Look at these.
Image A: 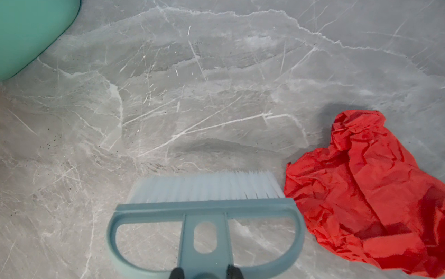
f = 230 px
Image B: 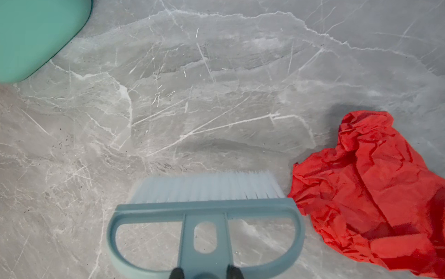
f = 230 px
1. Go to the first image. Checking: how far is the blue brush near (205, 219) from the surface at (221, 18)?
21.5cm
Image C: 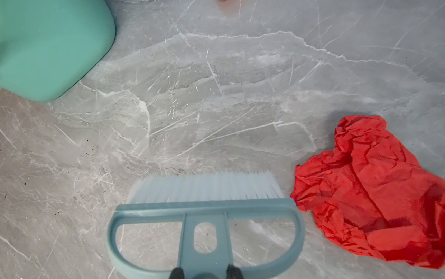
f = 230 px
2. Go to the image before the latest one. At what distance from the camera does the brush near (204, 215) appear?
11.6cm
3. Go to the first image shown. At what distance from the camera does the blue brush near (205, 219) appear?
11.4cm
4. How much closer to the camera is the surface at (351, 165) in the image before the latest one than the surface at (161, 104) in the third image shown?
10.5cm
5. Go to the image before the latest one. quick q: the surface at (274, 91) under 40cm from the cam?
Yes
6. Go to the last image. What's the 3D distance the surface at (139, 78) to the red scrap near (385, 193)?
29.6cm
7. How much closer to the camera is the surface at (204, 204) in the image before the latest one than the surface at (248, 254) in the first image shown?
7.6cm
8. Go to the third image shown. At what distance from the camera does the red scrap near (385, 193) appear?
18.7cm
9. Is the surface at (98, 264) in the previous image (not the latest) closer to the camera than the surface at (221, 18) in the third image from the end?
Yes
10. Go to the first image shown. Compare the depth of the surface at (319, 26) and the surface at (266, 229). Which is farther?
The surface at (319, 26)
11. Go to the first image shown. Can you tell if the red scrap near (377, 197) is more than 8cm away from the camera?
Yes
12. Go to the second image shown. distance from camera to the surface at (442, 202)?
17.0cm
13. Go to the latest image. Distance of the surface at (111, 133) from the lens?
30.0cm
